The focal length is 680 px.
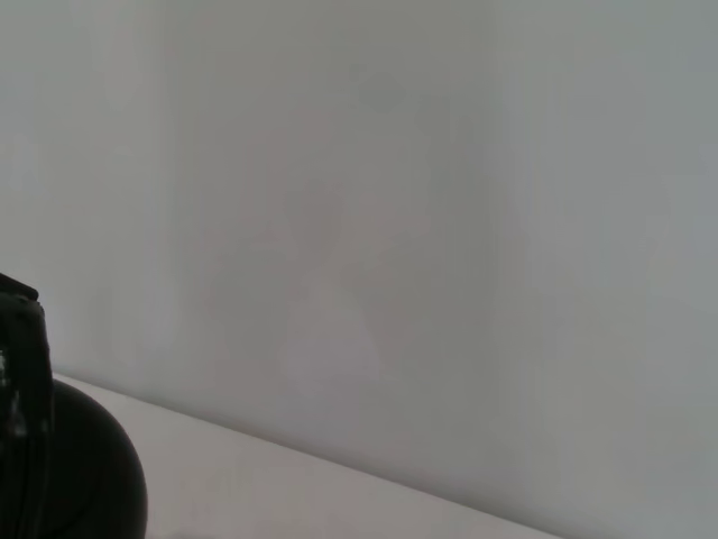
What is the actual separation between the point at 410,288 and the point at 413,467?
12.4 centimetres

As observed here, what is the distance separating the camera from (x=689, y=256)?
313mm

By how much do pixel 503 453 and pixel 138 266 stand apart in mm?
313

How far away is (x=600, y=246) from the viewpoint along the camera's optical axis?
1.094 ft

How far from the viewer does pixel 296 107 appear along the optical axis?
410mm

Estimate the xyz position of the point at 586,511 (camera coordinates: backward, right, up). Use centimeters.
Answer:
(-38.0, 12.2, -13.3)

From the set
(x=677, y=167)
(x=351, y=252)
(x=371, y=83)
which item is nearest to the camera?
(x=677, y=167)

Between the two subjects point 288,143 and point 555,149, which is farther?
point 288,143

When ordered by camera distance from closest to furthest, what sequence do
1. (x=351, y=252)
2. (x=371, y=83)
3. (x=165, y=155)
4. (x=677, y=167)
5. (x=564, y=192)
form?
(x=677, y=167)
(x=564, y=192)
(x=371, y=83)
(x=351, y=252)
(x=165, y=155)

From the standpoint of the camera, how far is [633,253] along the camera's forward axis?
1.070 feet

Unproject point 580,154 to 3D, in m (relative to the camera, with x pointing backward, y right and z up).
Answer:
(-0.327, 0.102, 0.056)

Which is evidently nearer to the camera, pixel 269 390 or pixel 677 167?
pixel 677 167

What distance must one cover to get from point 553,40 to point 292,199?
18.6 centimetres

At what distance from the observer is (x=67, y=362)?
63.3 cm

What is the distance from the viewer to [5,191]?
610 millimetres

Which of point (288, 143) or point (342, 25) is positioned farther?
point (288, 143)

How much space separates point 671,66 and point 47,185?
0.485 metres

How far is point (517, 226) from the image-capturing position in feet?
1.161

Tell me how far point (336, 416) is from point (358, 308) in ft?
0.283

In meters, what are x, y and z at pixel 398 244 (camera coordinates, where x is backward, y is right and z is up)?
(-0.397, 0.019, 0.016)

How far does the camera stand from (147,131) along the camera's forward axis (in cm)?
48.9

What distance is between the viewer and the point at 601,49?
31.0cm

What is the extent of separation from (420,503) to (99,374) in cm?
33.5
